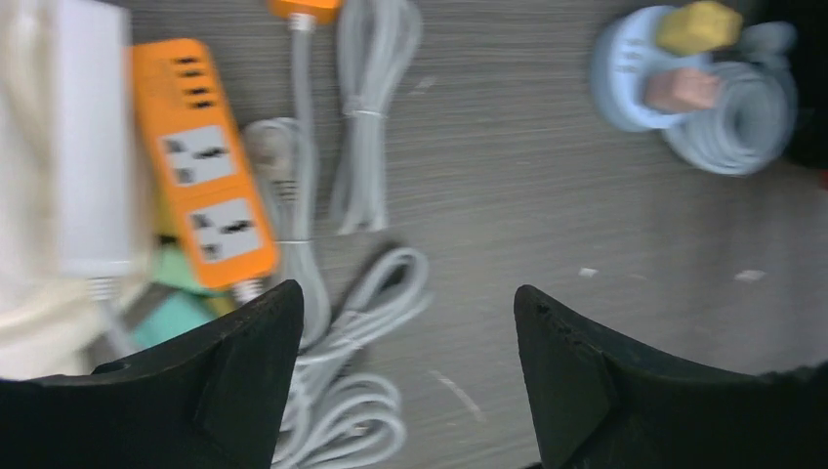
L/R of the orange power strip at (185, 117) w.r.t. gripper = left
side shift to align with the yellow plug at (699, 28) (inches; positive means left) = -9.2
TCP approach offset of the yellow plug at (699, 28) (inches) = 10.3
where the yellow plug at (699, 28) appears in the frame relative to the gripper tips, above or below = above
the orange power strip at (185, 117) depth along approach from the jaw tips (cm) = 13.9
